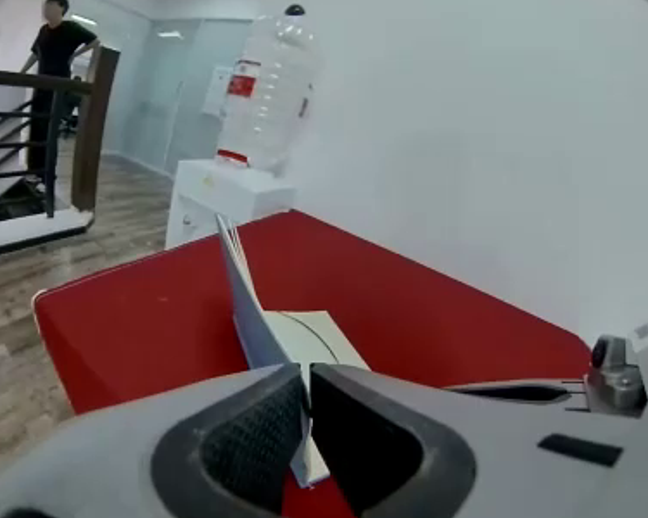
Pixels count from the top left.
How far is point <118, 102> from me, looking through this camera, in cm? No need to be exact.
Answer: Its depth is about 313 centimetres.
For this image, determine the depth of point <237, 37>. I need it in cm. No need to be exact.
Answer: I'd say 265 centimetres.
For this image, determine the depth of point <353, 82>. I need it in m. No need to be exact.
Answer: That's 0.74 metres.
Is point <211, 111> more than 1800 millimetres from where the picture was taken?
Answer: Yes.
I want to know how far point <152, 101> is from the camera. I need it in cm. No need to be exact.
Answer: Maybe 321 centimetres.
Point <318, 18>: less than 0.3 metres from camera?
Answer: No.
